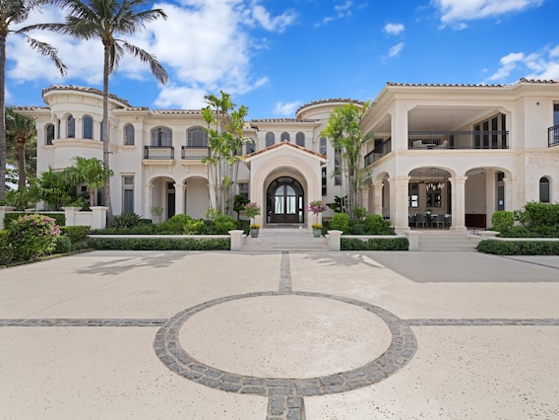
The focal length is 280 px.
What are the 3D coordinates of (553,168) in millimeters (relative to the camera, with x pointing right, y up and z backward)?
(14057, 2151, -14225)

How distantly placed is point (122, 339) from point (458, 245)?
14.0 metres

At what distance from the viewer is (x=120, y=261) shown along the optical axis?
1002 cm

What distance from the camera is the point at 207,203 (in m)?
21.9

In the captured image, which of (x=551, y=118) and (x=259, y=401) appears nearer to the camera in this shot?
(x=259, y=401)

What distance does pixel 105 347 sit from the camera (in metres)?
3.55

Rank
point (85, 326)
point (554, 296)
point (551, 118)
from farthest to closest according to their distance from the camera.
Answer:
point (551, 118) > point (554, 296) > point (85, 326)

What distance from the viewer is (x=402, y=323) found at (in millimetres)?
4210

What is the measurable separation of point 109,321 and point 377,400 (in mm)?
3963

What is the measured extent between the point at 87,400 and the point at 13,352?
5.66 ft

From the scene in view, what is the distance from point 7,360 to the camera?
326 centimetres

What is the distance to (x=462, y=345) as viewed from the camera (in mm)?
3496

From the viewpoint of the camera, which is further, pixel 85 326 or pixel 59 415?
pixel 85 326

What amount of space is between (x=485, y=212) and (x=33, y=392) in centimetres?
2166

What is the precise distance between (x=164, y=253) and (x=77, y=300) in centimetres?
651

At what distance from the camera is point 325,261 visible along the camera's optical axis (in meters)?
9.88

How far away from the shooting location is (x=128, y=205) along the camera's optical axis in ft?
64.8

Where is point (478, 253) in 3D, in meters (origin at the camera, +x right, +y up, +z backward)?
(8.38, -1.83, -11.73)

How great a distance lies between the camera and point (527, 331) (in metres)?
3.88

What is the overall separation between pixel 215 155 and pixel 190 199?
5.17m

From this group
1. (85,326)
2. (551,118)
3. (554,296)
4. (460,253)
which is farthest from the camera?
(551,118)

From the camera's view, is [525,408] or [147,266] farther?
[147,266]

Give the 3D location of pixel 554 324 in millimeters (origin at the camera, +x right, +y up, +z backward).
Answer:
(4081, -1699, -4116)
